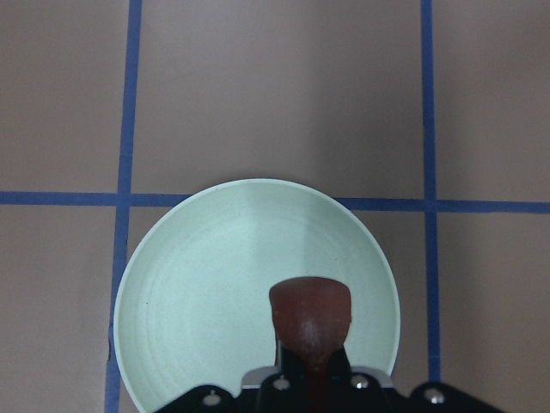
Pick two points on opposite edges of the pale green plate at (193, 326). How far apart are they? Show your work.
Physical size ≈ 19.2 cm
Edge pixels: (115, 309), (388, 264)
Apparent size = √((388 - 115)² + (309 - 264)²) = 277 px
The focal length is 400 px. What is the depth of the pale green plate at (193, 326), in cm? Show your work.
Distance from the camera = focal length · physical size / apparent size = 400 · 19.2 / 277 = 27.7 cm
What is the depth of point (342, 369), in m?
0.123
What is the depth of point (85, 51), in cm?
31.1
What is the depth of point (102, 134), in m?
0.306
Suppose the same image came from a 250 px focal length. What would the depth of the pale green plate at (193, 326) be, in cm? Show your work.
Distance from the camera = focal length · physical size / apparent size = 250 · 19.2 / 277 = 17.3 cm
